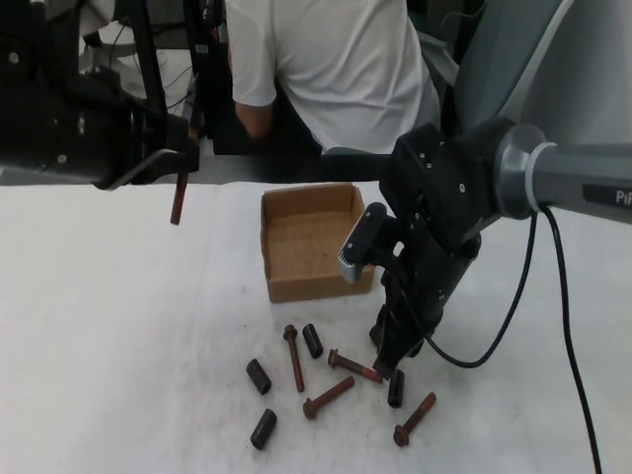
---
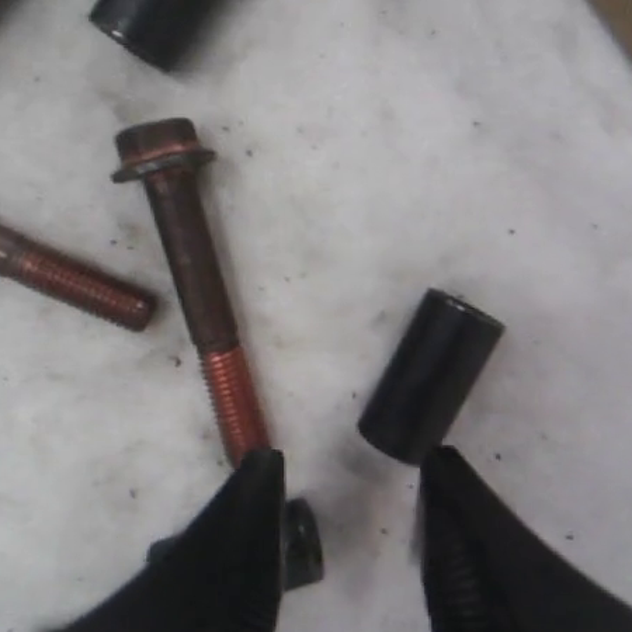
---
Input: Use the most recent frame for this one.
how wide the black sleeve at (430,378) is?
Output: 1.7 centimeters
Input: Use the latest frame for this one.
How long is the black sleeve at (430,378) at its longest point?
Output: 3.4 centimeters
